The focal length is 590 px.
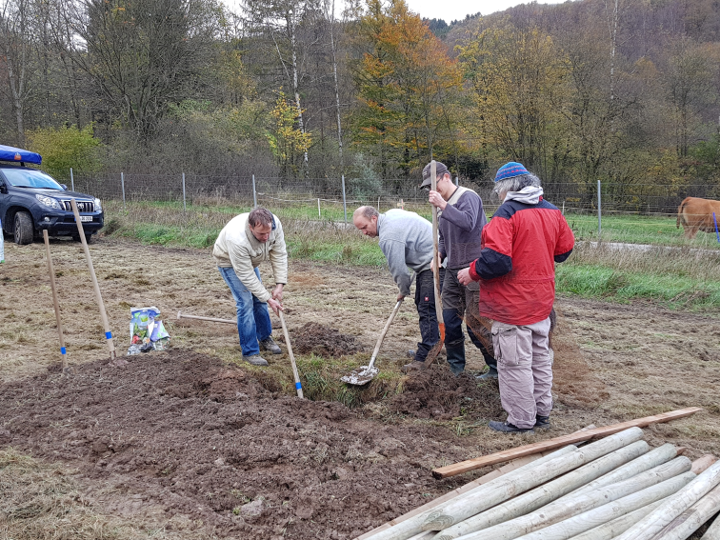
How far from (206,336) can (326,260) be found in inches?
209

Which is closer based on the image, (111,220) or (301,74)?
(111,220)

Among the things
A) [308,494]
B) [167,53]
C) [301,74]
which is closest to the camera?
[308,494]

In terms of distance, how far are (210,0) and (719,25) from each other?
1322 inches

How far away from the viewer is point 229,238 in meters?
5.46

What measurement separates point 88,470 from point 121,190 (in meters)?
17.3

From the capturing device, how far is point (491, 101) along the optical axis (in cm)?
2750

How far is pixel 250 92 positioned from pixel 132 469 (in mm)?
26658

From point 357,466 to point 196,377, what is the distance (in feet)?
6.63

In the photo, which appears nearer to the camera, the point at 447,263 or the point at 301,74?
the point at 447,263

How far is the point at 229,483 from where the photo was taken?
3.46m

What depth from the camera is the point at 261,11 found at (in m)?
28.7

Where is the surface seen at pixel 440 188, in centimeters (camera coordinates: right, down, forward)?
(67, -69, 496)

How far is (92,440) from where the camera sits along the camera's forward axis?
13.2 feet

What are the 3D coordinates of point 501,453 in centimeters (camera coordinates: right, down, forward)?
(87, 113, 363)

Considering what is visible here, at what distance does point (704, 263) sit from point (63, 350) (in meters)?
9.52

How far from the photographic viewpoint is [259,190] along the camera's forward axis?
1864 cm

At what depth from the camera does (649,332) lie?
6.86 metres

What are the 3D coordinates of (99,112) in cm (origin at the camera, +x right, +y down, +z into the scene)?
(-1205, -726, 2714)

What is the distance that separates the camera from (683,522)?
2.78 metres

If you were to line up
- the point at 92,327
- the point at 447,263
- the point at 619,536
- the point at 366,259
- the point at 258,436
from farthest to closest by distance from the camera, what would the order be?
1. the point at 366,259
2. the point at 92,327
3. the point at 447,263
4. the point at 258,436
5. the point at 619,536

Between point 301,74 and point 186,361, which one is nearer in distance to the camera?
point 186,361

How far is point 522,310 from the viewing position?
3.99 meters
